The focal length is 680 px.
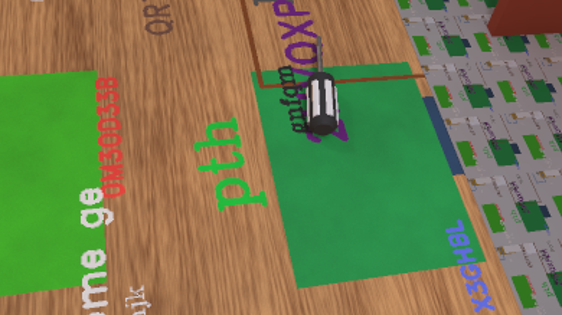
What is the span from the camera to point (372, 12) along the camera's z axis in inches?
19.30

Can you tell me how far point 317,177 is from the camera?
0.40 metres

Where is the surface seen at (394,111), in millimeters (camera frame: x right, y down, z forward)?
(73, -30, 436)

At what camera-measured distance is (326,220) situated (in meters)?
0.38

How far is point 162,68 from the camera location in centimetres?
43.8

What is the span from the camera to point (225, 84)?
1.428 feet

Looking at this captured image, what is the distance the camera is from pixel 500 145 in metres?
1.41

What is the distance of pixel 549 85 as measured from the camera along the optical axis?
5.039 feet

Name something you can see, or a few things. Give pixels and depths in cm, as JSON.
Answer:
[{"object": "screwdriver", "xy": [322, 99], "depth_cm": 41.2}]

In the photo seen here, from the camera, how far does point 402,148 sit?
0.42 meters

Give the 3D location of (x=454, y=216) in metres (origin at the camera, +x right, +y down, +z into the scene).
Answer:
(0.102, 0.035, 0.392)
